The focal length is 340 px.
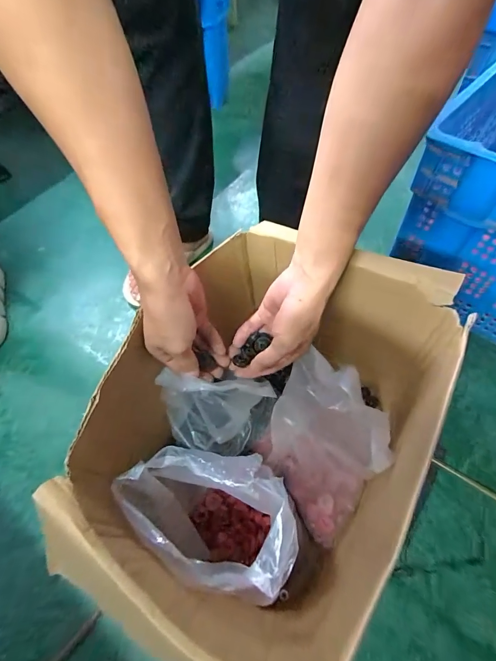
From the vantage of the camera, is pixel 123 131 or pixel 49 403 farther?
pixel 49 403

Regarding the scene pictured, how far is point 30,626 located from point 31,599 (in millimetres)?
29

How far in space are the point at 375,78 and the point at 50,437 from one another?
650 mm

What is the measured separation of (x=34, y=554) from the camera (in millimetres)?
481

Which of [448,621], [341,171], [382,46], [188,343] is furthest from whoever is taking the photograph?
[448,621]

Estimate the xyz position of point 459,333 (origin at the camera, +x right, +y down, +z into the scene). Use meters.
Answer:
(0.192, 0.002, 0.305)

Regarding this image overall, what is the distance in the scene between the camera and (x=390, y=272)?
35.0cm

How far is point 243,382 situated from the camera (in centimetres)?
38.7

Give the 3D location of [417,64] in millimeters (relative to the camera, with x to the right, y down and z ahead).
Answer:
(116, -181, 228)

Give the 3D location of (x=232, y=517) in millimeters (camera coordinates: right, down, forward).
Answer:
(-19, 226, 412)

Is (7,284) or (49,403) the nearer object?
(49,403)

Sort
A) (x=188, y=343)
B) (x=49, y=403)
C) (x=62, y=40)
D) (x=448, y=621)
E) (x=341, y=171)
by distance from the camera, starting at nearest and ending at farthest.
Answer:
(x=62, y=40) < (x=341, y=171) < (x=188, y=343) < (x=448, y=621) < (x=49, y=403)

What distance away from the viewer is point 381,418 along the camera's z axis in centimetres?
35.3

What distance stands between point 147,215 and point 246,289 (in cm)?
23.2

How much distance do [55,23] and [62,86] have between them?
0.104 feet

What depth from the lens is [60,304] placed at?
0.705 m

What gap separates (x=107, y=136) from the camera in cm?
24.6

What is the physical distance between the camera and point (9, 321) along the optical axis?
678 mm

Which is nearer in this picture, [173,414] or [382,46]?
[382,46]

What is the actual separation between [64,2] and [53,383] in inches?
22.13

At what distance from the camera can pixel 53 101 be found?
0.230 m

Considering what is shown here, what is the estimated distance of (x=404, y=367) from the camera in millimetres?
457

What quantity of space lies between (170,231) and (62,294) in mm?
538
